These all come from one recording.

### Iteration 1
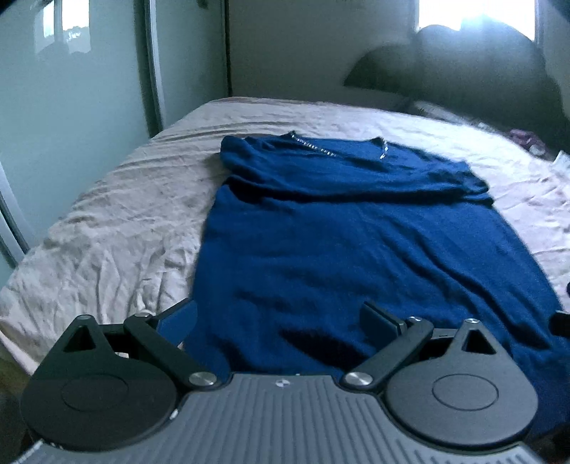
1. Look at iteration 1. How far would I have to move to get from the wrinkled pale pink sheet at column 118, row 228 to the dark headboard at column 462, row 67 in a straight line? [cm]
188.1 cm

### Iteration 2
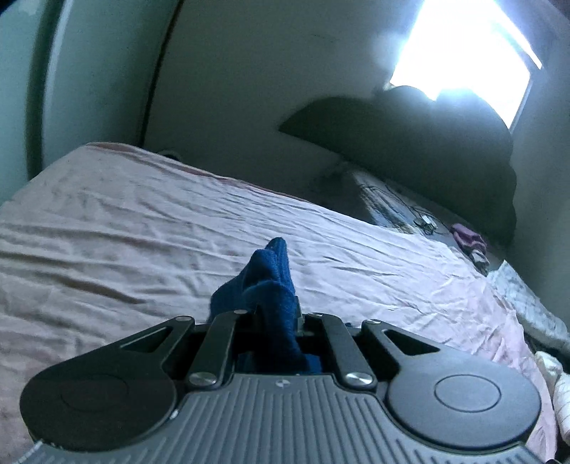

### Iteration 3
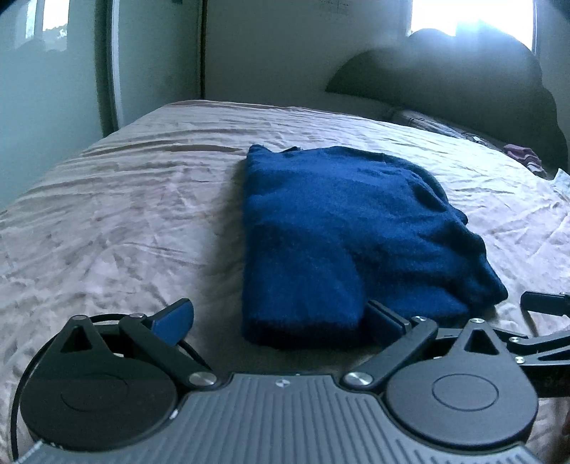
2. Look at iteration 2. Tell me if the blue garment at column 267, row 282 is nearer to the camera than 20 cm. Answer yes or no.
Yes
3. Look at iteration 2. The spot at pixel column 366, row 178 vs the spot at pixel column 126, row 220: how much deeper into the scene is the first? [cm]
82.1 cm
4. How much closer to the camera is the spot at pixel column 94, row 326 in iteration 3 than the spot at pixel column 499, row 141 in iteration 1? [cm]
60.1 cm
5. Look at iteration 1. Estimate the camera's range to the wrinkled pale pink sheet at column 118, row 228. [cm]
27.1 cm
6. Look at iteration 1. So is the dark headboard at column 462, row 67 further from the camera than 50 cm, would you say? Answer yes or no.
Yes
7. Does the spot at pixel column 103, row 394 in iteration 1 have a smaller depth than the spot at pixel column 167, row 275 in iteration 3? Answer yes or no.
Yes
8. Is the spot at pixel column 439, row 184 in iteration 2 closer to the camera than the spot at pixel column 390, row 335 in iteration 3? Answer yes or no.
No
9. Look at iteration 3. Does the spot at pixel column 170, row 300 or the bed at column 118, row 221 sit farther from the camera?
The bed at column 118, row 221
